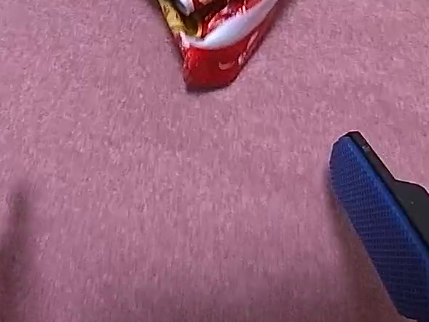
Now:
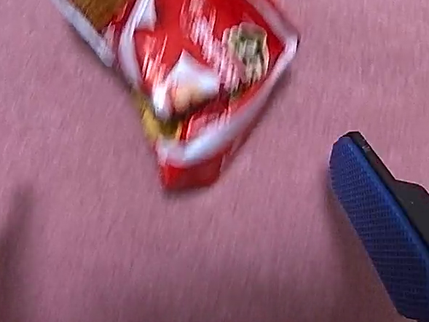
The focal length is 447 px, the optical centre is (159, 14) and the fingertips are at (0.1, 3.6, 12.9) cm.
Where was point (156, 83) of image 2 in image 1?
out of view
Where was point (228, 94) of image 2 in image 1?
out of view
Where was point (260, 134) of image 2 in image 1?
[273, 39]
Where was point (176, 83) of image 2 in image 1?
out of view
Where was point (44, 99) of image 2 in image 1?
[75, 19]
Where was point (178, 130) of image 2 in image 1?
[199, 26]
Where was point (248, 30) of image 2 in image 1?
out of view
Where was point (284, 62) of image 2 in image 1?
out of view
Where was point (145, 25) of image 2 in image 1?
out of view
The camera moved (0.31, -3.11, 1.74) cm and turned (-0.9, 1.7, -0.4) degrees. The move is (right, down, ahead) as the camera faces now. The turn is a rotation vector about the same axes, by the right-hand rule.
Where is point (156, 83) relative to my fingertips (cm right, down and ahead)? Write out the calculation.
Same point in image 1: out of view, so can't triangulate
Depth by eye ≈ 12.3 cm
Right of the camera = (x - centre x) * depth / focal length = (156 - 159) * 12.3 / 447 = -0.1 cm
Down from the camera = (y - centre y) * depth / focal length = (83 - 14) * 12.3 / 447 = 1.9 cm
Offset = (right, down, depth) - fingertips = (-0.1, 1.9, 12.3) - (0.1, 3.6, 12.9) = (-0.2, -1.7, -0.6) cm
Between the fingers? no
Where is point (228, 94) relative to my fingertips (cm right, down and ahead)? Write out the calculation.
Same point in image 1: out of view, so can't triangulate
Depth by eye ≈ 12.5 cm
Right of the camera = (x - centre x) * depth / focal length = (228 - 159) * 12.5 / 447 = 1.9 cm
Down from the camera = (y - centre y) * depth / focal length = (94 - 14) * 12.5 / 447 = 2.2 cm
Offset = (right, down, depth) - fingertips = (1.9, 2.2, 12.5) - (0.1, 3.6, 12.9) = (1.8, -1.4, -0.4) cm
Between the fingers? maybe
